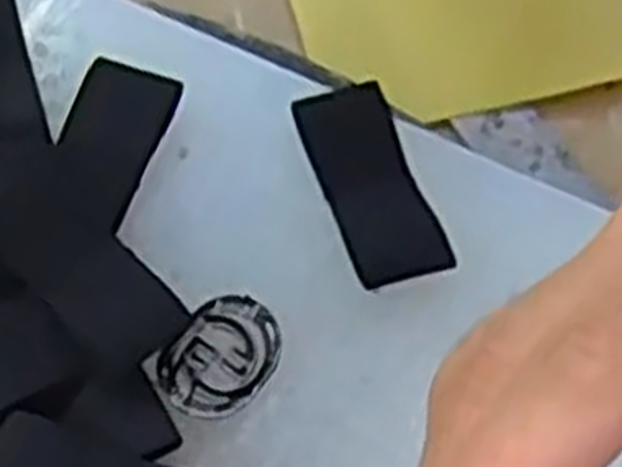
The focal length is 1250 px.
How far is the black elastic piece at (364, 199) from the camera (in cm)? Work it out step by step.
Endpoints: (335, 88), (414, 279)
Physical size ≈ 5.6 cm
Apparent size = √((414 - 335)² + (279 - 88)²) = 207 px
Distance from the camera = focal length · physical size / apparent size = 1250 · 5.6 / 207 = 33.8 cm
